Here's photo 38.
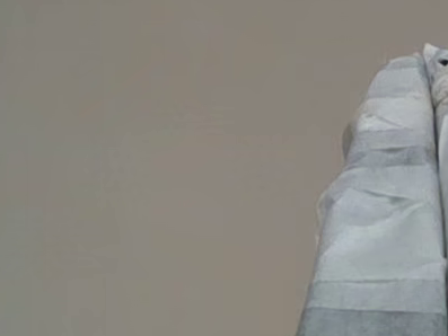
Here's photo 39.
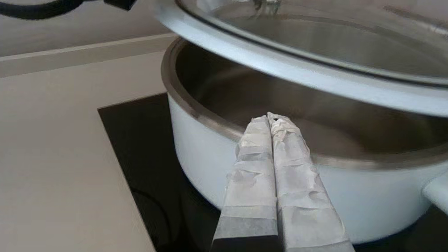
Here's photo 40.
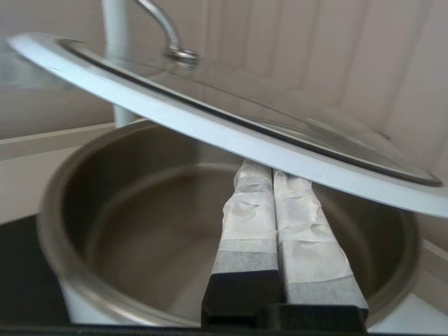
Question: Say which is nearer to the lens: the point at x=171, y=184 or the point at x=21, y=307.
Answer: the point at x=21, y=307

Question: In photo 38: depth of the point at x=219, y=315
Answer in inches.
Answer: 9.0 in

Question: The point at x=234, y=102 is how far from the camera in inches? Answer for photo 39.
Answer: 16.1 in

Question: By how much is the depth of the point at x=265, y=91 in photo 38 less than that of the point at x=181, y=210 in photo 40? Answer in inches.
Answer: 3.2 in

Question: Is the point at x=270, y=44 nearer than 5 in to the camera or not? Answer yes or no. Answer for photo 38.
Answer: no

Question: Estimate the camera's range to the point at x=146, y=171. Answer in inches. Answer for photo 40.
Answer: 14.5 in

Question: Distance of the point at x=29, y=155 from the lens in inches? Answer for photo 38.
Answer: 11.1 in

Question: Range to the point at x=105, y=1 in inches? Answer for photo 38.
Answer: 12.8 in

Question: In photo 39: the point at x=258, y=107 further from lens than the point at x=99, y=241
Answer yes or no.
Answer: yes

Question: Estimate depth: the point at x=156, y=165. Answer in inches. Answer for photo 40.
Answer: 14.8 in

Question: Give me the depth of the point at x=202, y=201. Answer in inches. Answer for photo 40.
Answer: 15.0 in

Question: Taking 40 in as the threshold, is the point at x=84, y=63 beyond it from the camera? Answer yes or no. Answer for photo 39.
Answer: no

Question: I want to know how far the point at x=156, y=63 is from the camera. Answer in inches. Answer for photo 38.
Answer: 11.8 in

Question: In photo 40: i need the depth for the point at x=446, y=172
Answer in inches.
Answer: 13.0 in

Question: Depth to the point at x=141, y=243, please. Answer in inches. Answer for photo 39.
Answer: 10.0 in

